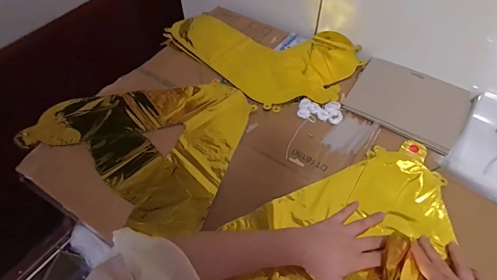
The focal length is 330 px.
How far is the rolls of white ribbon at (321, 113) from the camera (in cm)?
60.7
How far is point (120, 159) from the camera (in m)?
0.572
